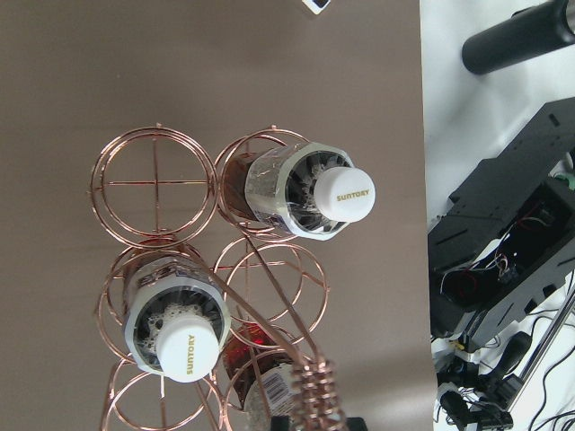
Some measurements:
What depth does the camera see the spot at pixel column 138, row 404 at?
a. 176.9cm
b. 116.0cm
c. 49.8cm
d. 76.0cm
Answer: c
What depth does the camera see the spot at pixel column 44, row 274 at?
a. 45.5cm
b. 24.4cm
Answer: a
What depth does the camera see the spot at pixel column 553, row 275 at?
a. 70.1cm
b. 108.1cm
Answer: b
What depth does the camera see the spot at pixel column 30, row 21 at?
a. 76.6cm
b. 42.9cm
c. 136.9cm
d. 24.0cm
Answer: b
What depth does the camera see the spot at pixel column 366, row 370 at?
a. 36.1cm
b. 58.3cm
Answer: b
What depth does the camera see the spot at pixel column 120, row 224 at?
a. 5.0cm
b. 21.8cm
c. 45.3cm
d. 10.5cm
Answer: c
